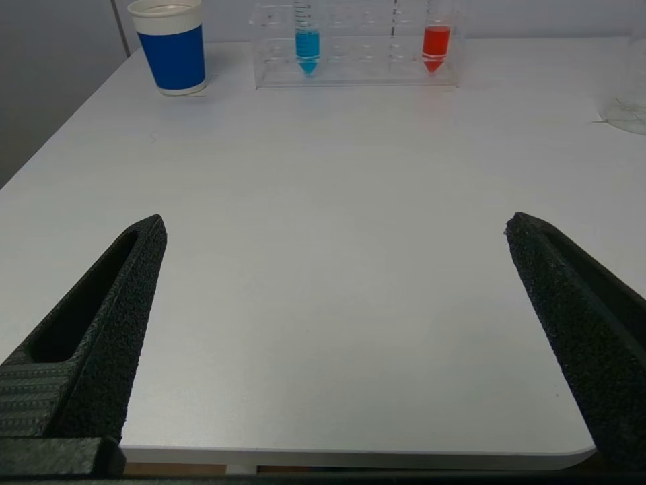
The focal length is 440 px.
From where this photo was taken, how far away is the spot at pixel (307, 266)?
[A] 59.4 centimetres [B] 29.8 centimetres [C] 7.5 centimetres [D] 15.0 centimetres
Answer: B
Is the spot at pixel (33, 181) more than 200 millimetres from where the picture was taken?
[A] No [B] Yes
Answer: B
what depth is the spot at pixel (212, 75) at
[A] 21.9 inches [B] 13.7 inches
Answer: A
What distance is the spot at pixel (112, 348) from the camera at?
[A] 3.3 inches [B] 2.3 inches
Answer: A
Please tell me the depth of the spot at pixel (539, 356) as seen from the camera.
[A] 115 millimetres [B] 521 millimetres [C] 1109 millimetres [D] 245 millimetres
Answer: D
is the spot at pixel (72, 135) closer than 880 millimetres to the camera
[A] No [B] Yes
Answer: B
